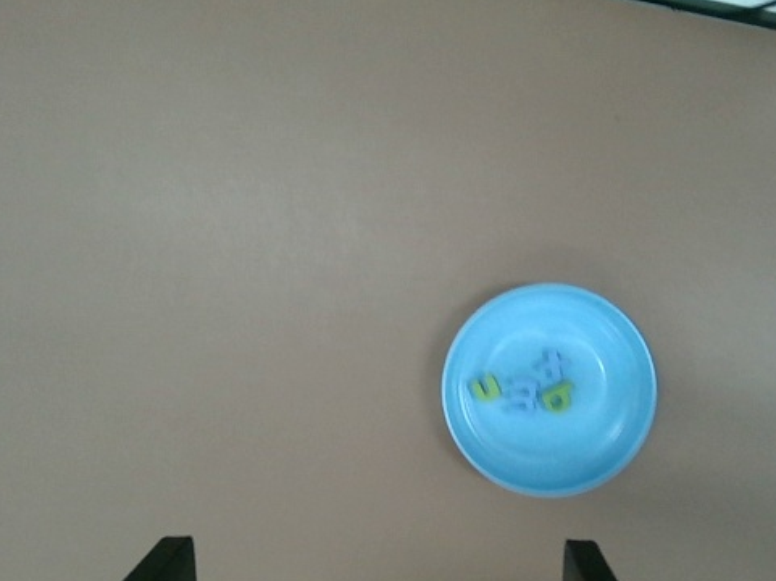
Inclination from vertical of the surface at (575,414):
90°
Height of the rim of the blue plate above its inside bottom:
2 cm
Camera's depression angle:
84°
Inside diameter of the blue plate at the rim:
19 cm
